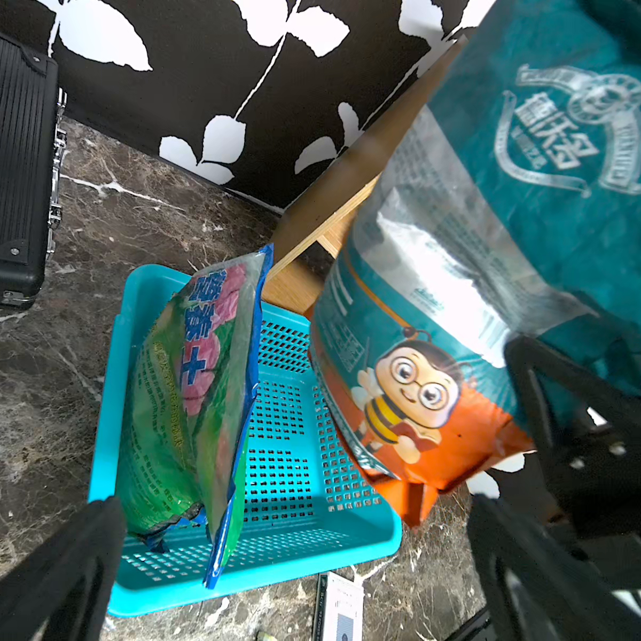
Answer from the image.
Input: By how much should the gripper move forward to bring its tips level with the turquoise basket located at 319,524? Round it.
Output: 24 cm
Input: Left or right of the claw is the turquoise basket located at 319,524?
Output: Right
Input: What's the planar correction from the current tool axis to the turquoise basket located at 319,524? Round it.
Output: 3 cm to the right, 35 cm down
